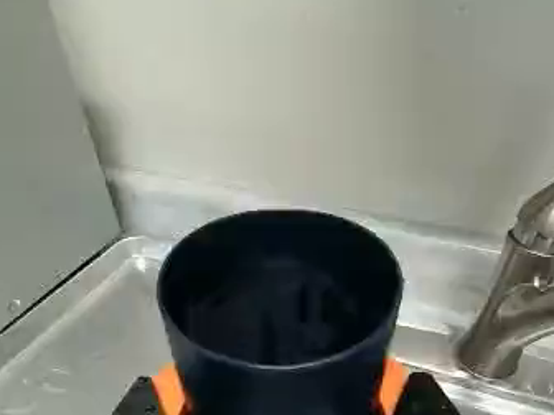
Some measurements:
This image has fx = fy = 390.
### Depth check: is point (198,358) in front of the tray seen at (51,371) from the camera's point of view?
Yes

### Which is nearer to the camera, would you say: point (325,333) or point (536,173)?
Point (325,333)

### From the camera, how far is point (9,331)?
40.5 centimeters

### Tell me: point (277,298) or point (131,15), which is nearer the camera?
Point (277,298)

